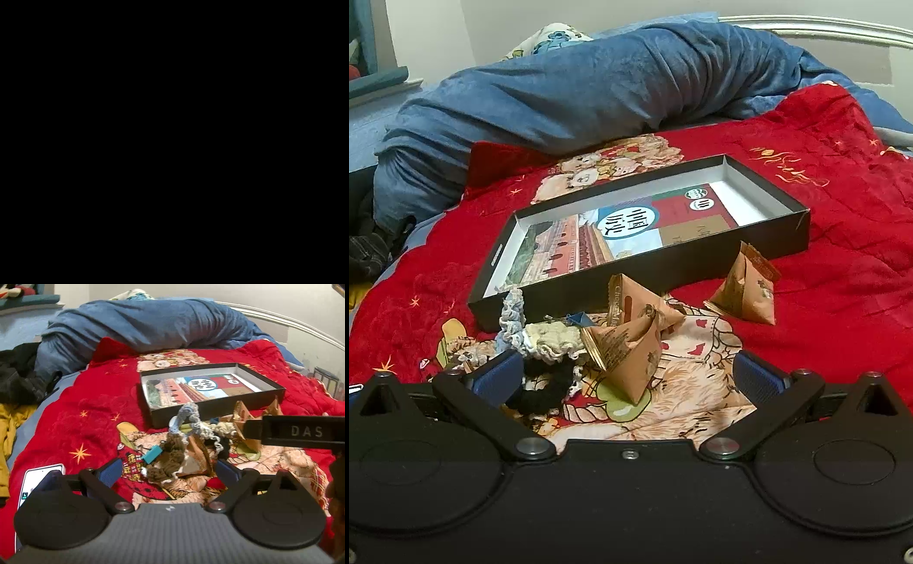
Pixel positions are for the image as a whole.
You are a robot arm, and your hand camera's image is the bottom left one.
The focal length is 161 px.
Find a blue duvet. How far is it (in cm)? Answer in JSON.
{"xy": [140, 325], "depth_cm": 63.2}
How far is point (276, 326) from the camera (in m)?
1.026
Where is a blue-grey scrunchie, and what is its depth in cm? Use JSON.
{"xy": [190, 413], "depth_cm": 24.6}
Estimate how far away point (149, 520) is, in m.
0.053
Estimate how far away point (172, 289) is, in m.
0.985
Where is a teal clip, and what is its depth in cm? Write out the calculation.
Pixel: (152, 455)
Opposite edges: (144, 461), (160, 446)
Apparent size = sqrt((160 - 144)**2 + (461 - 446)**2) = 22 px
Actual size ~ 2.9 cm
Depth = focal length * actual size / apparent size = 161 * 2.9 / 22 = 21.2 cm
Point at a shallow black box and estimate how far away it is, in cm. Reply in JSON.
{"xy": [218, 411], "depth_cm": 28.9}
